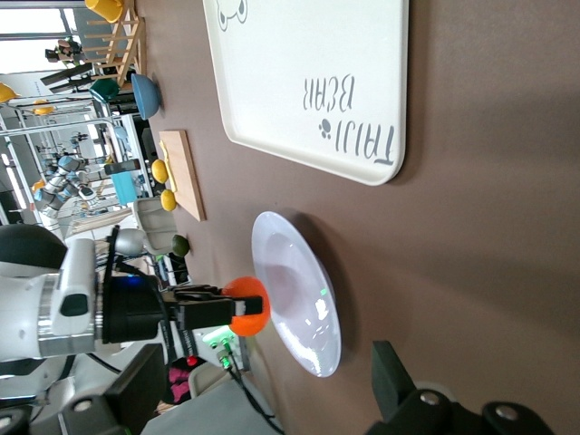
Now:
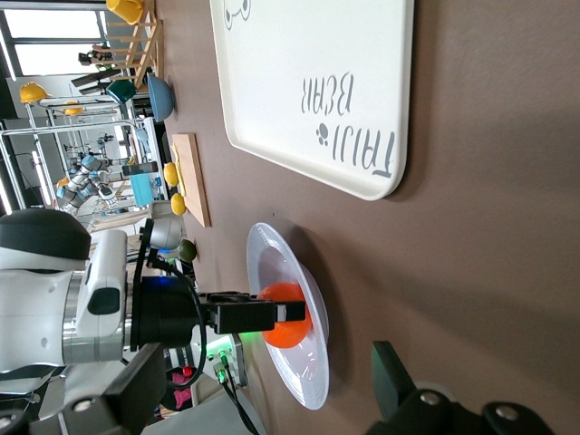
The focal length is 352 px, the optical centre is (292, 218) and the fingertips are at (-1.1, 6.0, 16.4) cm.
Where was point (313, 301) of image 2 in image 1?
[323, 278]
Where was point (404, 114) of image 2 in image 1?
[402, 110]
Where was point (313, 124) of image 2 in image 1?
[315, 120]
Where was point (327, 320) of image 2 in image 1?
[334, 296]
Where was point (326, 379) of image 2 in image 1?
[338, 347]
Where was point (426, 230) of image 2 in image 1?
[424, 208]
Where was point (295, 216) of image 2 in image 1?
[299, 204]
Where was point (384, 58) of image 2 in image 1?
[383, 62]
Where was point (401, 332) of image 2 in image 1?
[406, 298]
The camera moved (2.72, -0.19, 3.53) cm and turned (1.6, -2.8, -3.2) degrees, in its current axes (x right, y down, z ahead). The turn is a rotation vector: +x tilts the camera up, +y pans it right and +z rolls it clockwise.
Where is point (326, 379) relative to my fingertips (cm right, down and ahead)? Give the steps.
Match in image 1: (338, 347)
Lens distortion: small
Without the rotation = (338, 347) rotated by (-1.6, 2.8, 3.2) degrees = (349, 362)
Parallax in x = 349 − 326 = 23 px
Pixels from centre = 349 − 292 = 57 px
Depth = (focal length × move right − pixels from centre × move ahead) / parallax = (352 × 2.72 − 57 × 3.53) / 23 = (957.44 − 201.21) / 23 = 756.23 / 23 = 32.9 cm
Right of the camera = (x − centre x) × depth / focal length = (326 − 292) × 32.9 / 352 = 3.2 cm
Down from the camera = (y − centre y) × depth / focal length = (379 − 218) × 32.9 / 352 = 15.0 cm
From the fingertips = (right, down, depth) − fingertips = (3.2, 15.0, 32.9) − (-1.1, 6.0, 16.4) = (4.3, 9.0, 16.5) cm
Would closing now pinch that exact spot? no
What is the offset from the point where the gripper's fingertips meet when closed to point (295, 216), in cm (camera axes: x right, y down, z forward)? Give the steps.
Match in image 1: (299, 204)
Lens distortion: small
Without the rotation = (299, 204) rotated by (-1.6, 2.8, 3.2) degrees = (317, 215)
Parallax in x = 317 − 295 = 22 px
Pixels from centre = 317 − 292 = 25 px
Depth = (focal length × move right − pixels from centre × move ahead) / parallax = (352 × 2.72 − 25 × 3.53) / 22 = (957.44 − 88.25) / 22 = 869.19 / 22 = 39.5 cm
Right of the camera = (x − centre x) × depth / focal length = (295 − 292) × 39.5 / 352 = 0.3 cm
Down from the camera = (y − centre y) × depth / focal length = (216 − 218) × 39.5 / 352 = -0.2 cm
From the fingertips = (right, down, depth) − fingertips = (0.3, -0.2, 39.5) − (-1.1, 6.0, 16.4) = (1.4, -6.2, 23.1) cm
Would closing now pinch that exact spot? no
